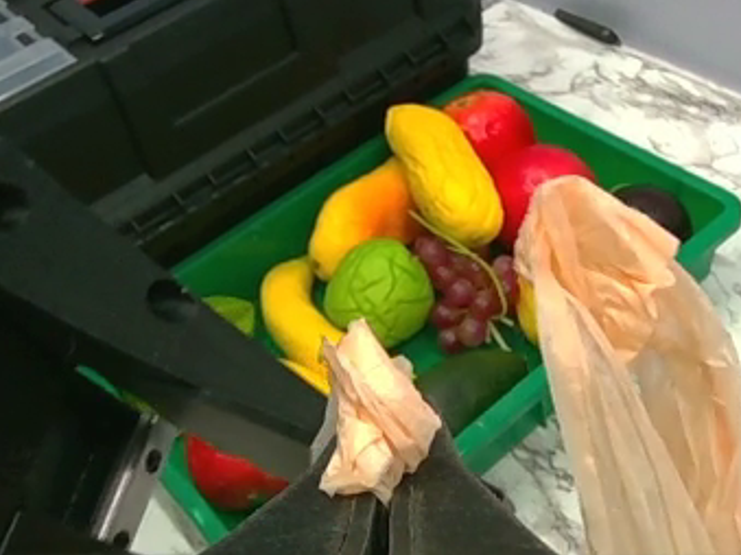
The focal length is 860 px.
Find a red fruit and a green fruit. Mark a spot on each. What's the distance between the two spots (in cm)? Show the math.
Red fruit: at (499, 127), depth ~ 60.2 cm
Green fruit: at (381, 287), depth ~ 52.8 cm
Difference in the image plane ~ 13.7 cm
Depth difference = 60.2 - 52.8 = 7.4 cm
Straight-line distance = sqrt(difference in the image plane**2 + depth difference**2) = sqrt(13.7**2 + 7.4**2) = 15.6 cm
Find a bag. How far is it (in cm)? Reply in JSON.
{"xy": [634, 466], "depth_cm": 15.0}
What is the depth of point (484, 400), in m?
0.473
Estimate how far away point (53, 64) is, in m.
0.474
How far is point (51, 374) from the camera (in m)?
0.167
